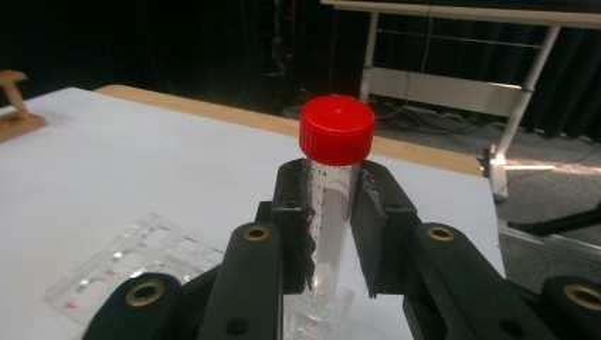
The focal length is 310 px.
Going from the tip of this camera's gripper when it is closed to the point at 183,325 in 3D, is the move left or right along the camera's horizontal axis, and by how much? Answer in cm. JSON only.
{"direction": "left", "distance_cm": 3.2}

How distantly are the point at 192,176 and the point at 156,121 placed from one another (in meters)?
0.195

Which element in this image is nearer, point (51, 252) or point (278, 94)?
point (51, 252)

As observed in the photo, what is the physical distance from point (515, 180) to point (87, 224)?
168.2 cm

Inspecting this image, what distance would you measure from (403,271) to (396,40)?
1.937 metres

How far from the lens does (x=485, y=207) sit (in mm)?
348

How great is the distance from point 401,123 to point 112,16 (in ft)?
5.416

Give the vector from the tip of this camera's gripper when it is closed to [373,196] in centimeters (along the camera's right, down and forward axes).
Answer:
(1.0, 0.0, -3.3)

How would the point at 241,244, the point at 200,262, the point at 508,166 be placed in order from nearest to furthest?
the point at 241,244
the point at 200,262
the point at 508,166

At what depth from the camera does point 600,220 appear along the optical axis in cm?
102.5

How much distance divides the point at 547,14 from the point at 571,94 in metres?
1.118

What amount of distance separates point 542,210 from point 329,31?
1.277m

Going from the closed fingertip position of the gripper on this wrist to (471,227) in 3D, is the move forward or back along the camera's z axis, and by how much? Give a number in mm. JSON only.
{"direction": "forward", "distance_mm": 208}

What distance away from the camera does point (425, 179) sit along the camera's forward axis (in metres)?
0.391

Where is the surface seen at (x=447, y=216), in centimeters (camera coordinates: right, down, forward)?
(16.0, 5.1, 33.5)

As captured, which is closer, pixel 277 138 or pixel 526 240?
pixel 277 138

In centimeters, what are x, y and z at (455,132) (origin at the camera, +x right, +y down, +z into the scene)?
(94.3, -22.4, 186.1)

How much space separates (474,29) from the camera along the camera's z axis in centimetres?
166.2

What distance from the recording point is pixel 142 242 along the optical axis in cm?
20.3

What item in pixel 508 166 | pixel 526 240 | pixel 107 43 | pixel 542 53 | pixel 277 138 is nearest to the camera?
pixel 277 138

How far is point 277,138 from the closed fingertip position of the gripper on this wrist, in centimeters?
37.0

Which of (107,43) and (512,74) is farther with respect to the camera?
(512,74)

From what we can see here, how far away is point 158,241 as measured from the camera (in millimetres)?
205

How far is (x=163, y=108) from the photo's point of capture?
0.566m

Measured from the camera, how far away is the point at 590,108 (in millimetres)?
1680

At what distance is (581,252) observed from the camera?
1.107m

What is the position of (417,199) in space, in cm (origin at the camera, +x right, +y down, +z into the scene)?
(13.7, 3.4, 35.8)
